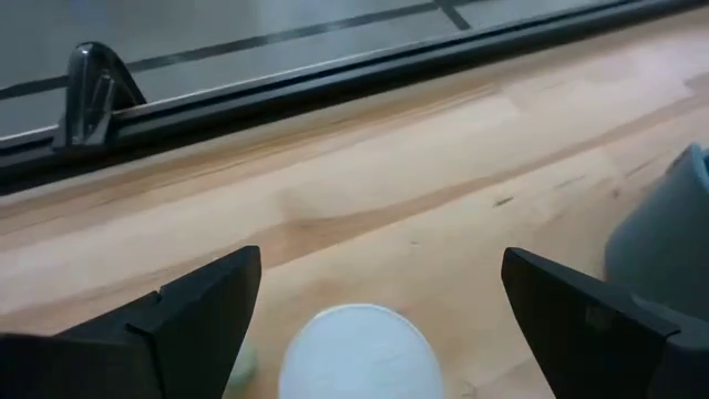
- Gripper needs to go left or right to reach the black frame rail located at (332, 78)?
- Left.
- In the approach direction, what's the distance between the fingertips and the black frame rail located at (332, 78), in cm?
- 16cm.
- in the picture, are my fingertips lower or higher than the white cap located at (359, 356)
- Higher.
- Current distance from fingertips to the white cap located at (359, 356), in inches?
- 1in.
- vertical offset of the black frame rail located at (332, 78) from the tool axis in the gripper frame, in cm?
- 5cm up.
